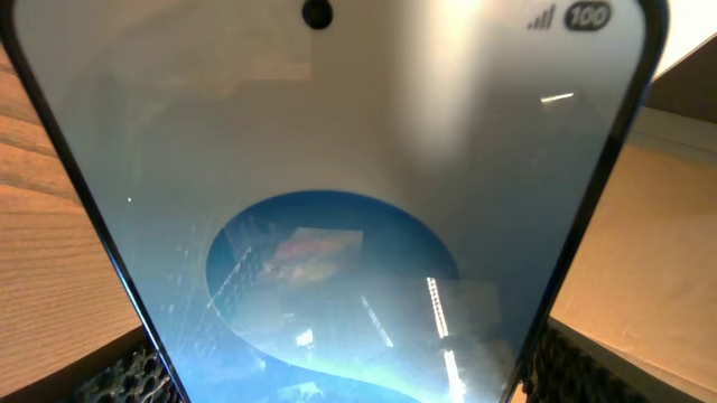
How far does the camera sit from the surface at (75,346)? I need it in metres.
0.229
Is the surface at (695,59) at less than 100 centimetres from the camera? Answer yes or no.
yes
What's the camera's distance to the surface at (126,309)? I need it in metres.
0.256
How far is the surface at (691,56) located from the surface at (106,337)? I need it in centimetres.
79.8
